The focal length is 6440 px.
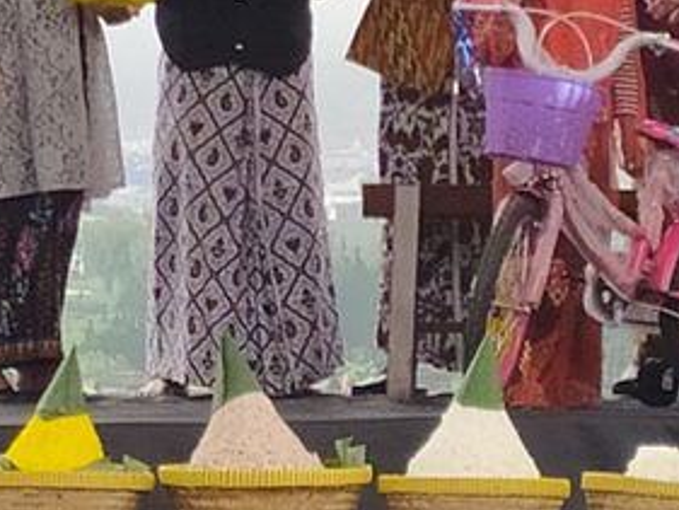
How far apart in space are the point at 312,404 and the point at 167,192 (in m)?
0.98

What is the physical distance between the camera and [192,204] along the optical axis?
12.4 meters

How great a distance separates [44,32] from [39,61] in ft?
0.21

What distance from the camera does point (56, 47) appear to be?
12.4m

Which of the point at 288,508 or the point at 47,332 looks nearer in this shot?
the point at 288,508

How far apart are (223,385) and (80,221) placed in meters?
4.58

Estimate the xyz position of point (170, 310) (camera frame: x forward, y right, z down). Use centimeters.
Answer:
(1254, -33, 11)

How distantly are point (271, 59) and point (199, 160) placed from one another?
9.5 inches

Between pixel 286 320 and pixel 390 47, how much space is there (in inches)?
22.8

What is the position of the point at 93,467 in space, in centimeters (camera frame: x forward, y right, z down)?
(842, -32, 28)

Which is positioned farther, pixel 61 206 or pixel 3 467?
pixel 61 206

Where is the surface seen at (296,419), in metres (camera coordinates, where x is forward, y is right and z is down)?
(10.96, -0.07, 0.28)

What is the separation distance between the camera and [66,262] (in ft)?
40.9

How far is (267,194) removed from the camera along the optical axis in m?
12.5

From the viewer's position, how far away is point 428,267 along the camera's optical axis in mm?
12481

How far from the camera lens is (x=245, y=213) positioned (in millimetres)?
12538

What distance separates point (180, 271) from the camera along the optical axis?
1250 cm

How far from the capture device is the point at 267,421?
8417 millimetres

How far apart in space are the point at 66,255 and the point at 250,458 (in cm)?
418

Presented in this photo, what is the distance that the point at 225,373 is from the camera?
8552 millimetres
